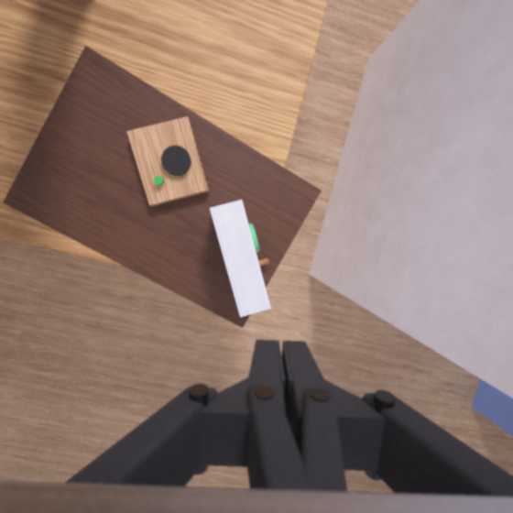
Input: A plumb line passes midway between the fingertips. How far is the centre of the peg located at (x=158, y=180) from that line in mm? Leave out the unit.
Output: 161
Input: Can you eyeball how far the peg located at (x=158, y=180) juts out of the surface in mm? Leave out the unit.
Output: 11
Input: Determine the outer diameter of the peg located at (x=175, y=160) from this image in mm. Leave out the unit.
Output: 44
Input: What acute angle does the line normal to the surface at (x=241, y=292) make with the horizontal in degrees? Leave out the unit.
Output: 90
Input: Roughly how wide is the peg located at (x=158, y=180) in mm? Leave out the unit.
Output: 13
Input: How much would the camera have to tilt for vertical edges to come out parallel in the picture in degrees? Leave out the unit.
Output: 82
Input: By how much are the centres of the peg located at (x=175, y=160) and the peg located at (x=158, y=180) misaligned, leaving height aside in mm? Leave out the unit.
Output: 40
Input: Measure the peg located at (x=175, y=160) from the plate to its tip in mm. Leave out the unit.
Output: 9
